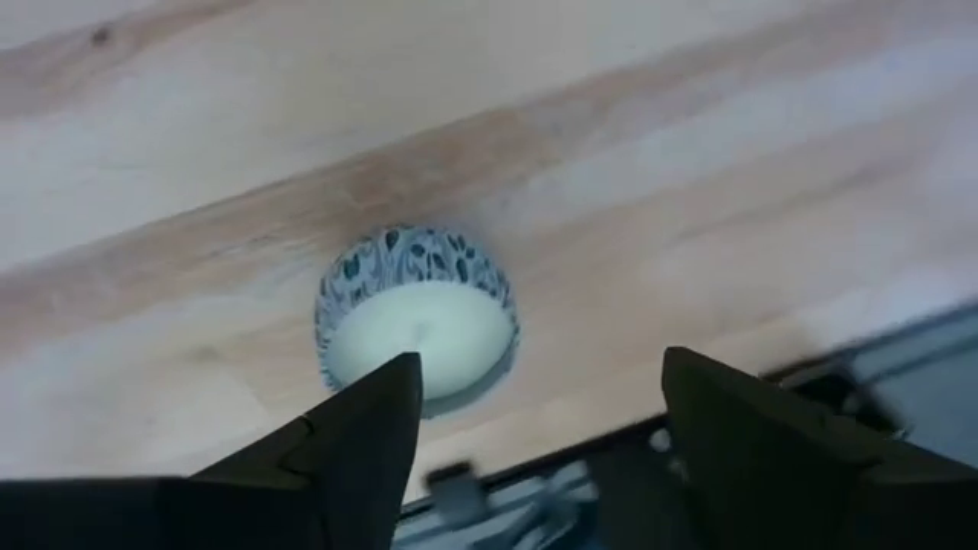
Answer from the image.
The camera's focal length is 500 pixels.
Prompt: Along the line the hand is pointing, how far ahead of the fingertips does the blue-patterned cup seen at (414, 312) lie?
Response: about 3.3 centimeters

